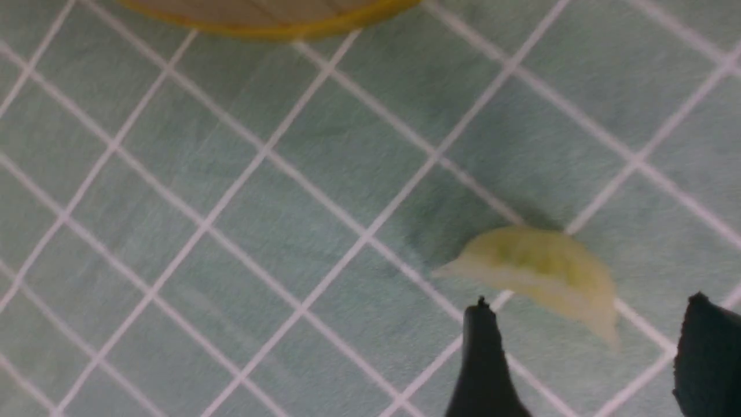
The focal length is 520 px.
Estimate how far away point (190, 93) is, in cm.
20.3
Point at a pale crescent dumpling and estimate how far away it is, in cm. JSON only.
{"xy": [528, 261], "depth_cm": 16.6}
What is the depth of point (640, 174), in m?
0.172
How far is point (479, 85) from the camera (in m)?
0.181
